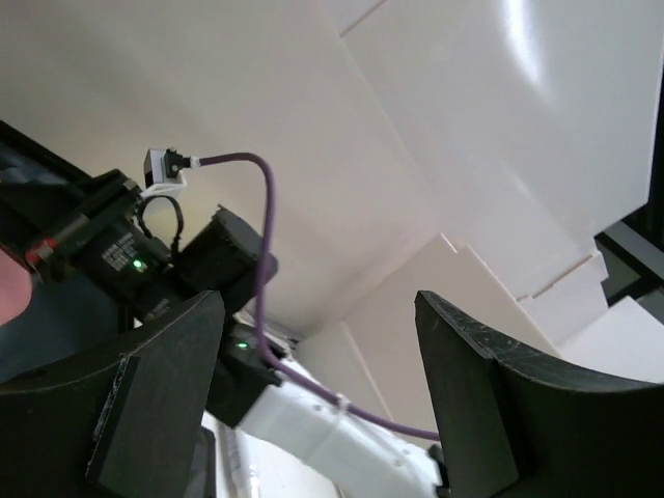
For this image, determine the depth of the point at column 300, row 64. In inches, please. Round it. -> 26 inches
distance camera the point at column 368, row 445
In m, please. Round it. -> 0.34 metres
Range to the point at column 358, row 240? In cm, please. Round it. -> 100 centimetres
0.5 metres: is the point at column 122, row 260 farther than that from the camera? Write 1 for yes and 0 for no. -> 0
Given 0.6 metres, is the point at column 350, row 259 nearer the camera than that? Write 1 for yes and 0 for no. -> 0
